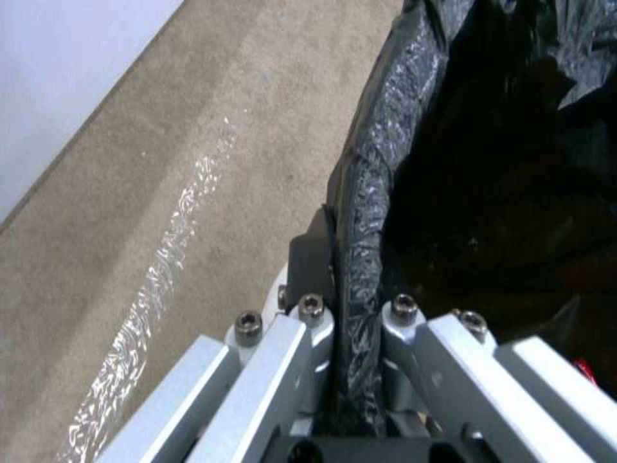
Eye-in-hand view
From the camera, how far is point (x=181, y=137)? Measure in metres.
0.578 m
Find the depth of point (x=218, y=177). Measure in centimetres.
57.3 cm
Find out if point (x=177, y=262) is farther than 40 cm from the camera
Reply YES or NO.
YES
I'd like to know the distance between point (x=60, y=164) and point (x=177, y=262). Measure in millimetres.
218 mm
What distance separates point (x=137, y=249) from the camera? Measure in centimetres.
48.3 cm
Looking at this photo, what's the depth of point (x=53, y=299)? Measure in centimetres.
42.5 cm
